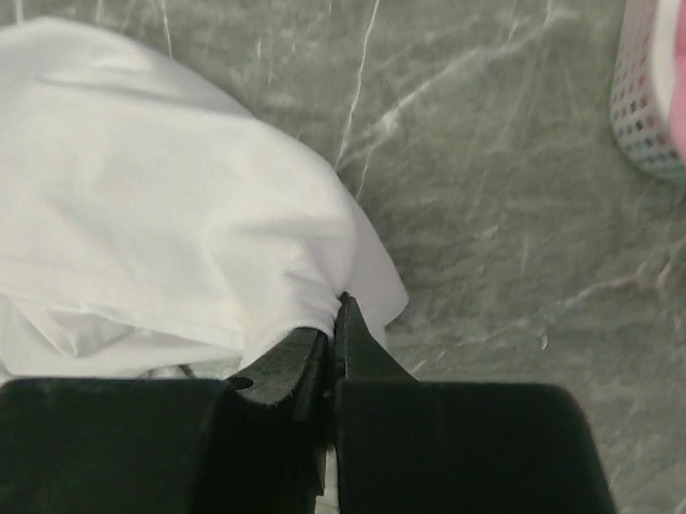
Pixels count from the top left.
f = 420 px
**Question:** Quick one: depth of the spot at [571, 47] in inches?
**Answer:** I'd say 11 inches.

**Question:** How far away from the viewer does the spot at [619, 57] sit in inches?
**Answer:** It's about 11 inches away.

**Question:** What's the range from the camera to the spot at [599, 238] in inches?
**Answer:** Roughly 11 inches from the viewpoint.

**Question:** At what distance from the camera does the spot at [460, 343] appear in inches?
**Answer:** About 11 inches from the camera.

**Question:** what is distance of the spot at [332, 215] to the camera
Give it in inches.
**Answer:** About 8 inches.

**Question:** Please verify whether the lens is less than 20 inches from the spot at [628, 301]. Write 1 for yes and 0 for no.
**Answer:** 1

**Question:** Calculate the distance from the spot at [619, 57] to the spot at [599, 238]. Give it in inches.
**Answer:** 5 inches

